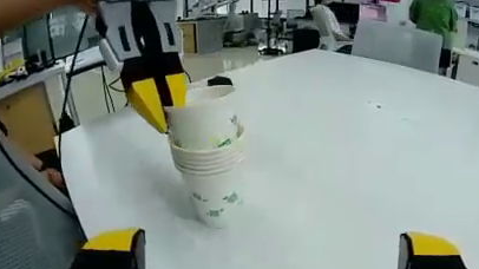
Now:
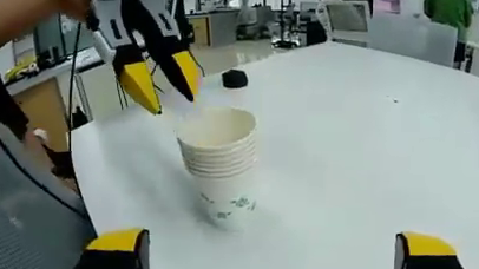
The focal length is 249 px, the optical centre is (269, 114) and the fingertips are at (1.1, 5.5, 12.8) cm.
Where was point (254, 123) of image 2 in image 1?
[242, 125]
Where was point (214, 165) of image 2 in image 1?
[206, 163]
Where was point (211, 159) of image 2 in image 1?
[203, 157]
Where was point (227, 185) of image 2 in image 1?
[219, 183]
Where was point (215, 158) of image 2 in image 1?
[207, 156]
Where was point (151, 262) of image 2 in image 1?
[147, 262]
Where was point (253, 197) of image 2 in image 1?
[242, 196]
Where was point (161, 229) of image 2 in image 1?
[152, 229]
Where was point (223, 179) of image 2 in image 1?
[216, 177]
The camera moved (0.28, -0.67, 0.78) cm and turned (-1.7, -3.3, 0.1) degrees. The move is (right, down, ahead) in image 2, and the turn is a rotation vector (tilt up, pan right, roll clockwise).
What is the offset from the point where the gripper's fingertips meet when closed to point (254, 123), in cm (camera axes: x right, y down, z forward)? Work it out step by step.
Match in image 1: (242, 125)
Lens distortion: small
With the camera's turn undone = (242, 125) rotated by (1.7, 3.3, -0.1) degrees = (256, 118)
Parallax in y = 118 - 123 = -5 px, too small to triangulate
Estimated depth ~ 22.2 cm
Right of the camera = (x - centre x) * depth / focal length = (254 - 269) * 22.2 / 249 = -1.3 cm
Down from the camera = (y - centre y) * depth / focal length = (123 - 114) * 22.2 / 249 = 0.8 cm
From the fingertips = (right, down, depth) - fingertips = (-1.3, 0.8, 22.2) - (1.1, 5.5, 12.8) = (-2.4, -4.7, 9.4) cm
Is that point where the fingertips would close? no
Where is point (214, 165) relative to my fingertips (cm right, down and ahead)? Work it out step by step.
Match in image 1: (206, 163)
Lens distortion: small
With the camera's turn undone = (206, 163) rotated by (1.7, 3.3, -0.1) degrees = (221, 155)
Parallax in y = 155 - 165 = -10 px
Pixels from centre = 155 - 114 = 41 px
Depth = (focal length * move down - pixels from centre * move ahead) / parallax = (249 * (-0.67) - 41 * 0.78) / (-10) = (-166.83 - 31.98) / (-10) = -198.81 / (-10) = 19.9 cm
Right of the camera ~ -4.6 cm
Down from the camera ~ 4.2 cm
From the fingertips = (right, down, depth) - fingertips = (-4.6, 4.2, 19.9) - (1.1, 5.5, 12.8) = (-5.7, -1.3, 7.1) cm
Is that point where the fingertips would close? no
